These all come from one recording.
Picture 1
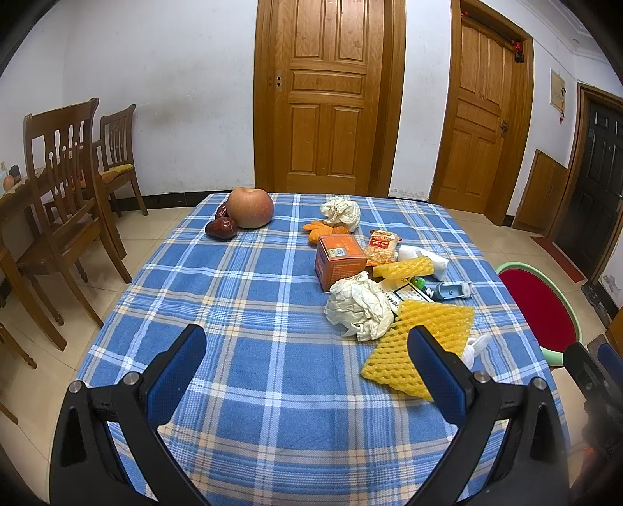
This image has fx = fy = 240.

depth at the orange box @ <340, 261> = 9.5 in.
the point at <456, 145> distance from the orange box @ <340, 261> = 80.7 in.
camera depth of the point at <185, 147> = 56.3 in.
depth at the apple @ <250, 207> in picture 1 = 13.7 in.
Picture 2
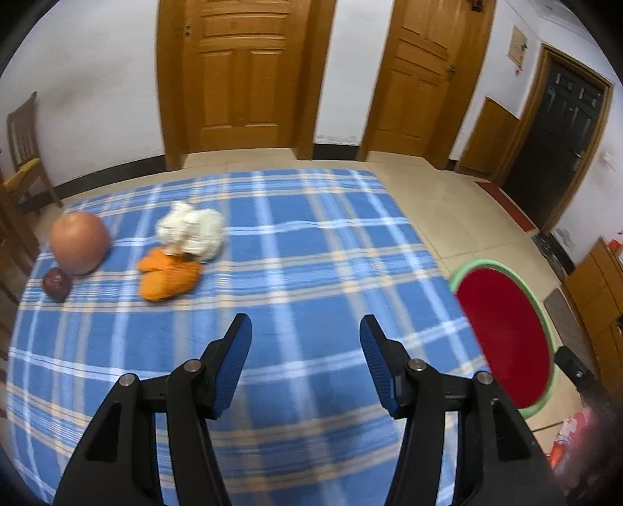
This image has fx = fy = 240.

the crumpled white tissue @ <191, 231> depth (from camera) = 7.3 in.
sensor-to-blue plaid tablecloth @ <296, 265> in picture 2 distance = 9.0 in.
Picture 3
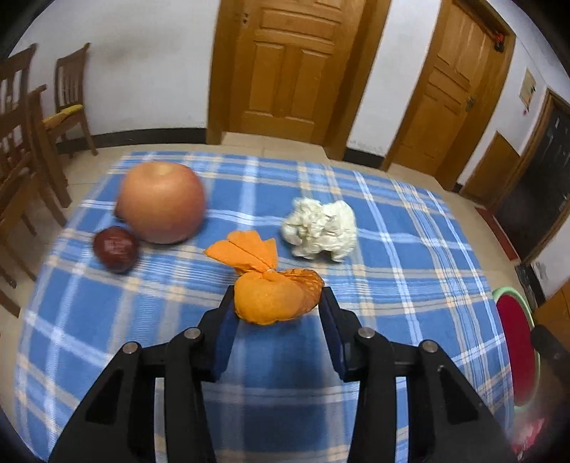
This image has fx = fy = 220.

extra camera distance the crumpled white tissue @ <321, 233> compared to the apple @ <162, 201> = 0.9 in.
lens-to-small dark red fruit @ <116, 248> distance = 5.2 in.
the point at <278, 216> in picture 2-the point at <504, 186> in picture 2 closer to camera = The point at <278, 216> in picture 2.
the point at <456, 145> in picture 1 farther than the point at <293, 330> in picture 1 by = 53.4 in.
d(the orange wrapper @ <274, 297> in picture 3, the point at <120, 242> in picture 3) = 5.0 in.
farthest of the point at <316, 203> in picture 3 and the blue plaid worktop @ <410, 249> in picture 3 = The blue plaid worktop @ <410, 249> in picture 3.
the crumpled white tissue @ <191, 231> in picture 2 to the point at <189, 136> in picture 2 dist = 63.7 in.
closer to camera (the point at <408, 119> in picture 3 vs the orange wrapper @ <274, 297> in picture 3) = The orange wrapper @ <274, 297> in picture 3.
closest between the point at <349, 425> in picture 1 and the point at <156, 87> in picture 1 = The point at <349, 425> in picture 1.
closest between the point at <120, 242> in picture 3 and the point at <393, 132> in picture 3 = The point at <120, 242> in picture 3.
